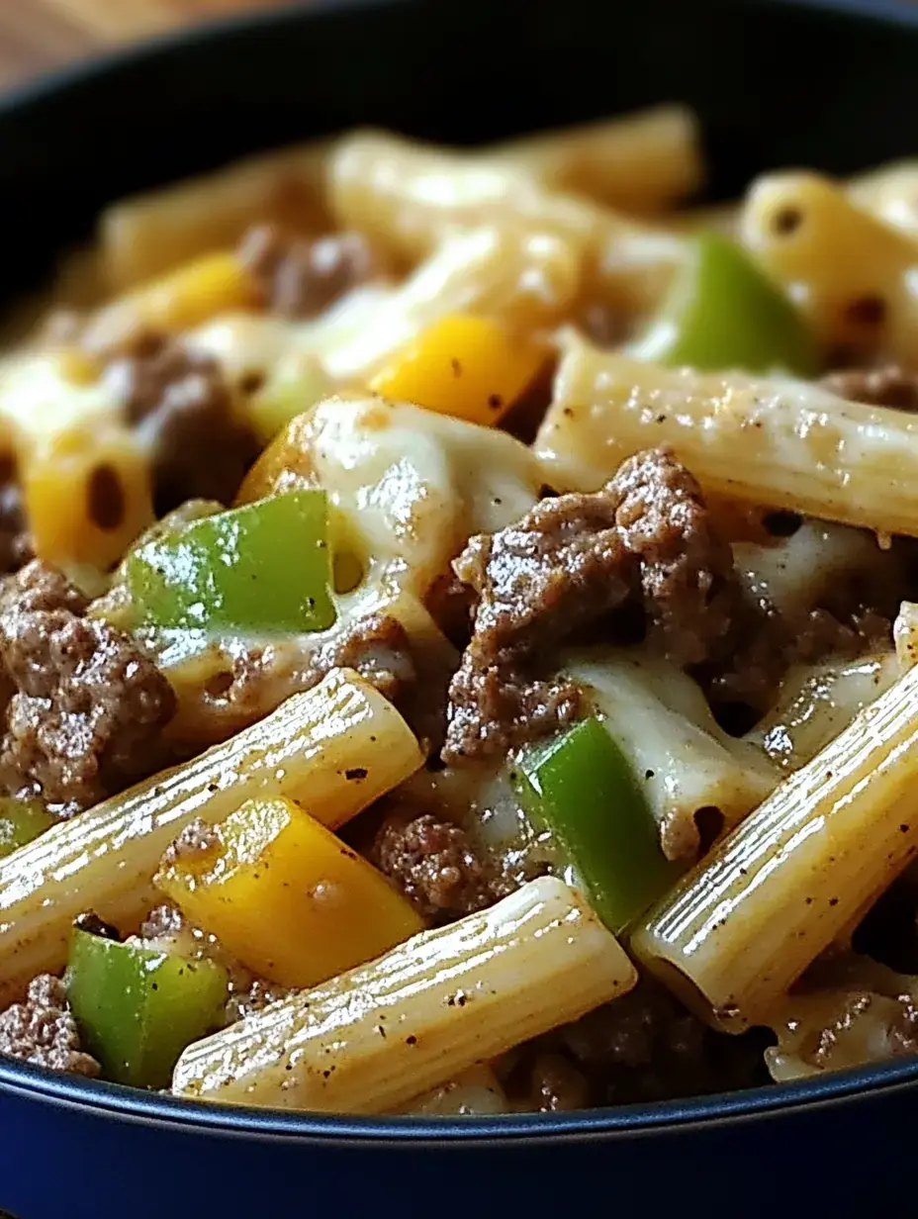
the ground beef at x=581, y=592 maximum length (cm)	3.5
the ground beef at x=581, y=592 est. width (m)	0.021
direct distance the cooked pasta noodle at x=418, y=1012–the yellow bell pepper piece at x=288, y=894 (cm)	1.7
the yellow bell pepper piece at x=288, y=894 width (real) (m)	0.016
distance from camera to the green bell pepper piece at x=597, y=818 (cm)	25.1
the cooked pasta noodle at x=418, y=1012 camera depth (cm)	24.3
